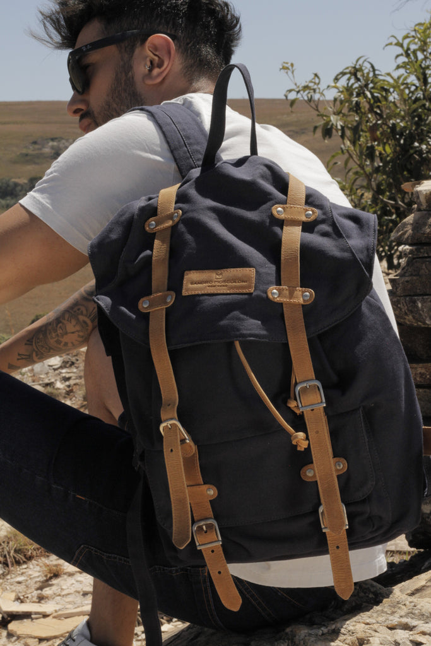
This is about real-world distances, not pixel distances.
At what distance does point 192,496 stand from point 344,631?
0.53 meters

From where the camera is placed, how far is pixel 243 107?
106 ft

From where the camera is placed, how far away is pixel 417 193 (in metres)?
2.18

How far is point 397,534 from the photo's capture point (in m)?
1.14

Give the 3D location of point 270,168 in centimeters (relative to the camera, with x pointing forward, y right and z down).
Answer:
(117, 11, -30)

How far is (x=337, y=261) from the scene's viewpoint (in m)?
1.07

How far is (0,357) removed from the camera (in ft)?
6.10

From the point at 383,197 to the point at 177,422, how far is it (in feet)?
11.3

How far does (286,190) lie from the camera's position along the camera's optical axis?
1.15m

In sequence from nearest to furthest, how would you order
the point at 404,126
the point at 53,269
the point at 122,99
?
the point at 53,269 → the point at 122,99 → the point at 404,126

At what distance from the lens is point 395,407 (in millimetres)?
1080

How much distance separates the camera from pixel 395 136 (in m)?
3.79

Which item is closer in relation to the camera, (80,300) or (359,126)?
(80,300)

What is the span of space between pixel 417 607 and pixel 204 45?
1.54m

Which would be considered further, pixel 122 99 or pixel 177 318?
pixel 122 99

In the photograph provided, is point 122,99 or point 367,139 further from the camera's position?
point 367,139

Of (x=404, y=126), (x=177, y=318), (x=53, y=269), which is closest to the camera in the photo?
(x=177, y=318)

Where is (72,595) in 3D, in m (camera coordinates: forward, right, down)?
(2.19, -0.52, 0.98)

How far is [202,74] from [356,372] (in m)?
1.02

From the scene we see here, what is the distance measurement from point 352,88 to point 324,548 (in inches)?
136

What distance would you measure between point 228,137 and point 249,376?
579mm

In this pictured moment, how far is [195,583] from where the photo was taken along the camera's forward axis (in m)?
1.27

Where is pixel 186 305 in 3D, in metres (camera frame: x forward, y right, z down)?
(1.06, -0.05, -0.03)
